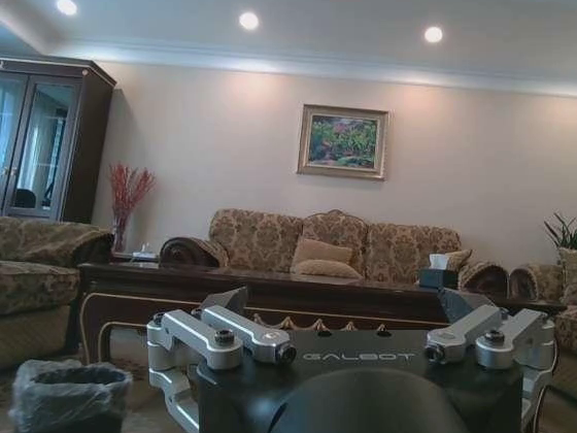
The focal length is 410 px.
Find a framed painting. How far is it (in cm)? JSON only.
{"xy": [342, 138], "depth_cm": 371.3}
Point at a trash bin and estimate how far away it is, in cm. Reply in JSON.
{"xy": [69, 405], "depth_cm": 84.3}
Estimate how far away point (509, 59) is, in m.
3.618
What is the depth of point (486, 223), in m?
3.606
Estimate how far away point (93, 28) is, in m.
3.689
